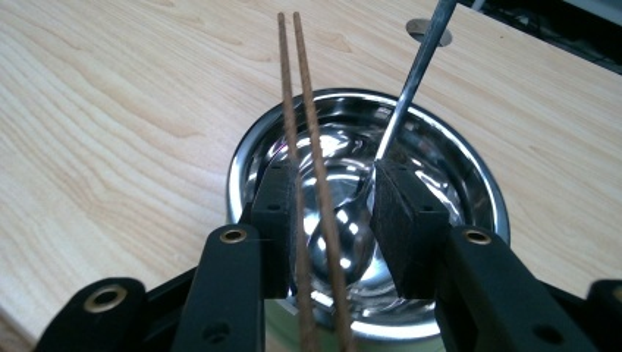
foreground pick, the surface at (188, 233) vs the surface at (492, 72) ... The surface at (188, 233)
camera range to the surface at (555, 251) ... 0.209 metres
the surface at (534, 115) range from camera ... 0.282 metres
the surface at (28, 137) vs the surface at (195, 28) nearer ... The surface at (28, 137)
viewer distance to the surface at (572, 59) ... 0.340 metres
